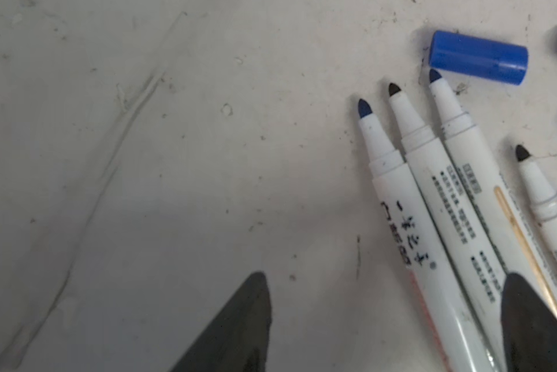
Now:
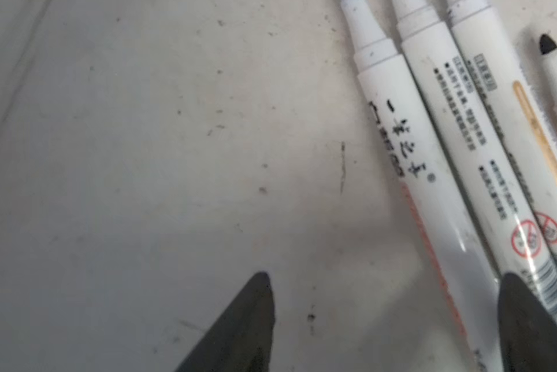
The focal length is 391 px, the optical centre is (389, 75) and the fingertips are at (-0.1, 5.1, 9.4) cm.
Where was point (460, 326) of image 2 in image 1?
out of view
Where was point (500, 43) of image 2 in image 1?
[483, 155]
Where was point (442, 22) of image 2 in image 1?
[437, 138]
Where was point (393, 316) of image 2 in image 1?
out of view
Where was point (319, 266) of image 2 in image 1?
[338, 345]
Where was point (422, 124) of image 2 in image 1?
[424, 220]
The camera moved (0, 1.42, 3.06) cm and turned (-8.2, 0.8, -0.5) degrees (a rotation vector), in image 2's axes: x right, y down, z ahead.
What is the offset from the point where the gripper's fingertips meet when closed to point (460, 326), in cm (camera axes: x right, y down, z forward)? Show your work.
Match in image 1: out of view, so can't triangulate
Estimated depth ~ 10.4 cm
Right of the camera ~ 1.9 cm
Down from the camera ~ 6.3 cm
From the fingertips = (right, down, depth) - fingertips = (1.9, 6.3, 10.4) - (-0.1, 5.1, 9.4) = (2.0, 1.2, 1.0) cm
Would closing now pinch that exact spot? maybe
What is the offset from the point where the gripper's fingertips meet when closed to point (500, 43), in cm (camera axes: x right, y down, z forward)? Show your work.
Match in image 1: (483, 155)
Lens distortion: small, but non-square pixels can throw off triangulation
Estimated depth ~ 10.3 cm
Right of the camera = (x - centre x) * depth / focal length = (500 - 389) * 10.3 / 391 = 2.9 cm
Down from the camera = (y - centre y) * depth / focal length = (43 - 75) * 10.3 / 391 = -0.8 cm
From the fingertips = (right, down, depth) - fingertips = (2.9, -0.8, 10.3) - (-0.1, 5.1, 9.4) = (3.0, -5.9, 0.9) cm
Would closing now pinch that exact spot? no
